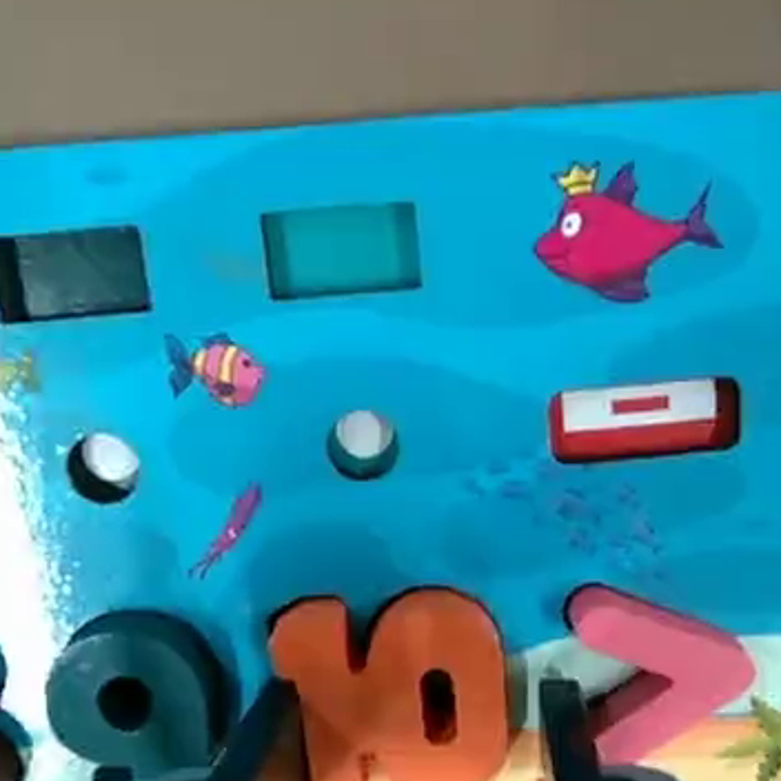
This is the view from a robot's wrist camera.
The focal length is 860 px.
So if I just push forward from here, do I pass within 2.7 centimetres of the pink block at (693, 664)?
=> no
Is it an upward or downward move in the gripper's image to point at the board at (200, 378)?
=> up
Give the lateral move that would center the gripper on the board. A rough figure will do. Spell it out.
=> four centimetres left
